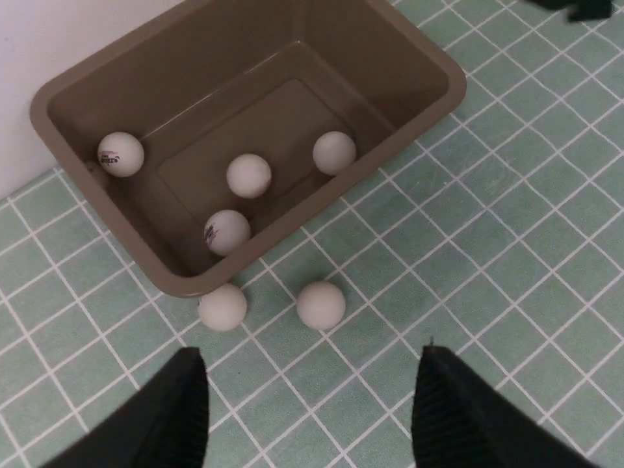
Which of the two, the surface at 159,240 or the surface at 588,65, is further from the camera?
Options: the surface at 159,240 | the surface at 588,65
the surface at 588,65
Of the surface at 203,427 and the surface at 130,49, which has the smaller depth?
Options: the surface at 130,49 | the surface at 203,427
the surface at 203,427
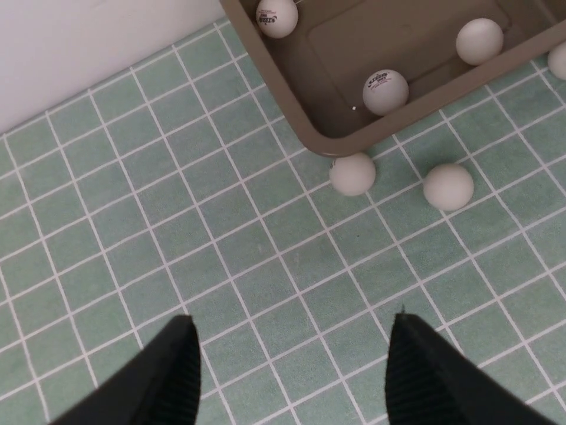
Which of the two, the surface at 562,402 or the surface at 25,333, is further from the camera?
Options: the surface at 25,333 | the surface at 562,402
the surface at 25,333
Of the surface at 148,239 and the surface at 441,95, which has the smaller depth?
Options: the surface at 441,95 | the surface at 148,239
the surface at 441,95
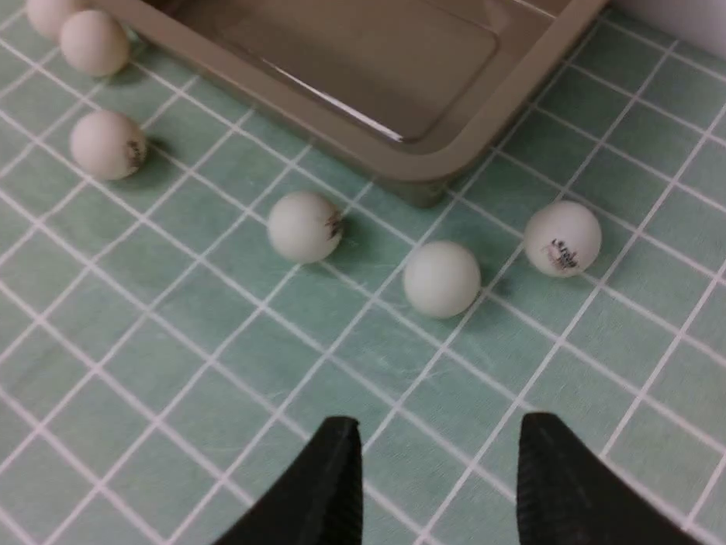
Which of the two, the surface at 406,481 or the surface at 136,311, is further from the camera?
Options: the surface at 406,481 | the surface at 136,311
the surface at 136,311
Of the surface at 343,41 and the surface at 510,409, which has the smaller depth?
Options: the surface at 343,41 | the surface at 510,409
the surface at 510,409
